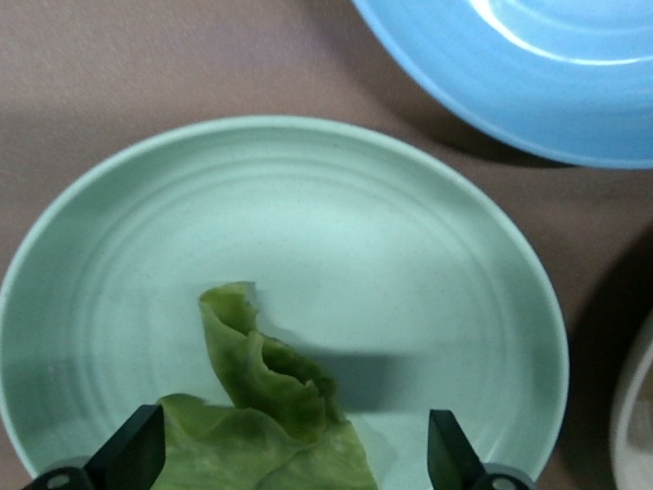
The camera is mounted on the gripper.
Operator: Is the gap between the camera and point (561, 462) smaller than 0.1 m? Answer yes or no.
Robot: no
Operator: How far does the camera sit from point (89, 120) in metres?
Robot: 0.152
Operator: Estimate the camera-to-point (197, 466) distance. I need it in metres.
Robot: 0.176
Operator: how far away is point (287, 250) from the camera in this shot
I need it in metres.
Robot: 0.159
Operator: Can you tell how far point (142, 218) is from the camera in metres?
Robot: 0.150
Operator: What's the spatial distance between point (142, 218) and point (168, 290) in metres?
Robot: 0.029
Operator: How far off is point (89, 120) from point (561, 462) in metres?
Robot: 0.237
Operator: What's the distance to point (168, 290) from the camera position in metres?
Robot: 0.163
